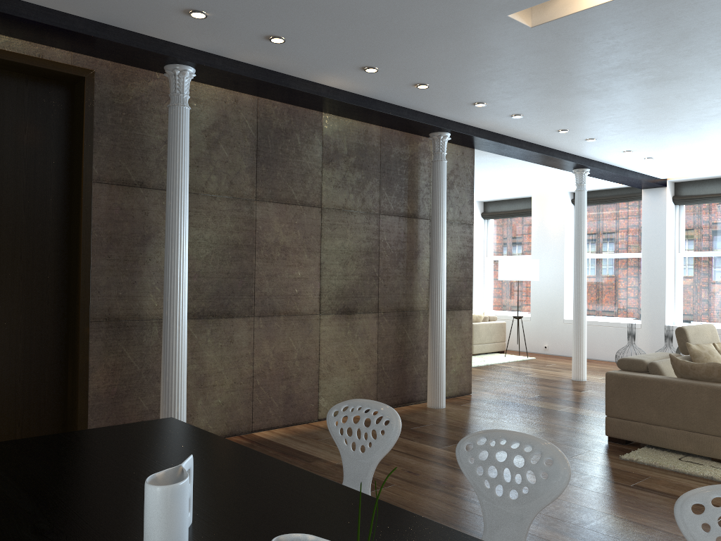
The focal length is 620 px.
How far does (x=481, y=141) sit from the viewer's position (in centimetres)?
698

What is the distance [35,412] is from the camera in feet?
14.6

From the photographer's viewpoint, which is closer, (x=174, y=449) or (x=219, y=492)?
(x=219, y=492)

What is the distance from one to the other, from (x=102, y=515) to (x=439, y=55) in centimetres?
395

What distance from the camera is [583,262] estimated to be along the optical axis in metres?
8.52

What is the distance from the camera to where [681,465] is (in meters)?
4.53

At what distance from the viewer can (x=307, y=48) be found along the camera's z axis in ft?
14.8

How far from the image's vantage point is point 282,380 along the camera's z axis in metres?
5.58

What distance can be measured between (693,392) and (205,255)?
3945 mm

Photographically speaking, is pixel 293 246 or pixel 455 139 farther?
pixel 455 139

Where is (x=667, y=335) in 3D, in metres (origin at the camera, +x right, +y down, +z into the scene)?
(4.65, 0.98, 9.44)

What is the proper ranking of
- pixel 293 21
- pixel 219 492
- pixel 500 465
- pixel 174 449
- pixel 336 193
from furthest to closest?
pixel 336 193 > pixel 293 21 > pixel 174 449 > pixel 500 465 > pixel 219 492

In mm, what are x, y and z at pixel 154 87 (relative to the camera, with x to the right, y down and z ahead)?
(-1581, -1402, 4793)

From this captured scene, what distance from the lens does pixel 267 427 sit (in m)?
5.47

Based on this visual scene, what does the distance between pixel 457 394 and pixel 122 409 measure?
153 inches

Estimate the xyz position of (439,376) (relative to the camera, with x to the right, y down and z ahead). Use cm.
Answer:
(83, 111, 653)

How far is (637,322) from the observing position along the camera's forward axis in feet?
34.9

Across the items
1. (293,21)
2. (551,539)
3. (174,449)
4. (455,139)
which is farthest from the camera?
(455,139)

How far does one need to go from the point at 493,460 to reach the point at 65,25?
12.1 feet

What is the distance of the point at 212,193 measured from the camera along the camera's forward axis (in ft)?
16.8

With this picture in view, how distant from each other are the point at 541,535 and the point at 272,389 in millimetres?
2825

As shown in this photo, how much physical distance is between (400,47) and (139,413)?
332 cm

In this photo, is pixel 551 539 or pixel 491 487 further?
pixel 551 539
